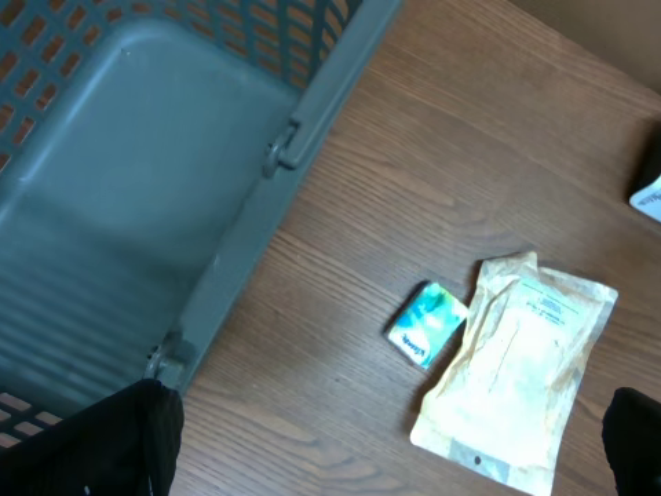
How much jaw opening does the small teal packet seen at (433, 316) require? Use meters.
0.050 meters
